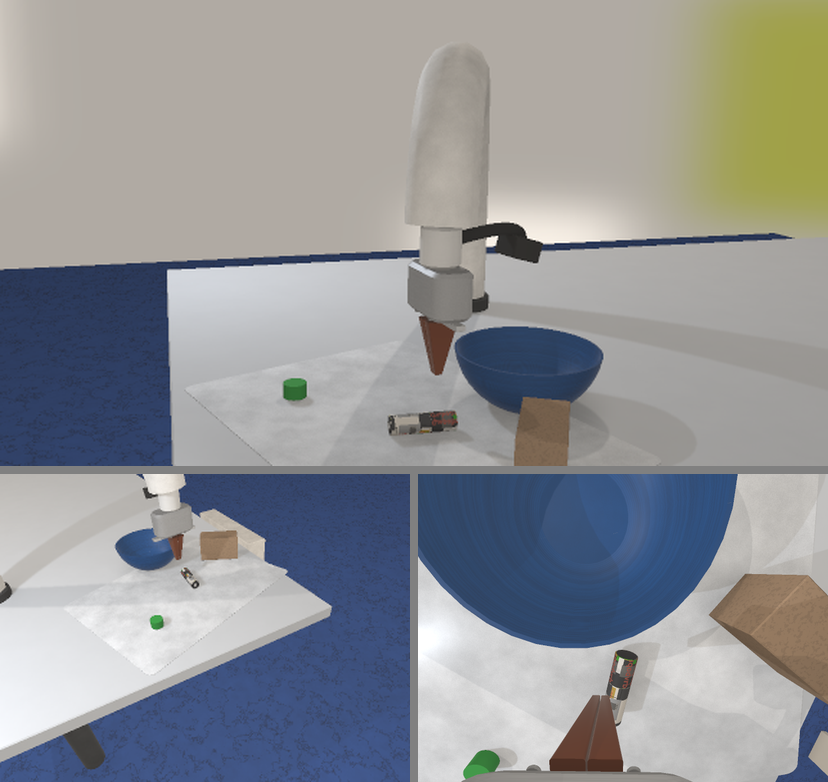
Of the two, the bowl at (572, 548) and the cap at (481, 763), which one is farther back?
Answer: The farther one is the cap.
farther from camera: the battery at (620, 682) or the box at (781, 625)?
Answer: The battery.
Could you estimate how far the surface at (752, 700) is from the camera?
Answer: Somewhere near 8.2 inches.
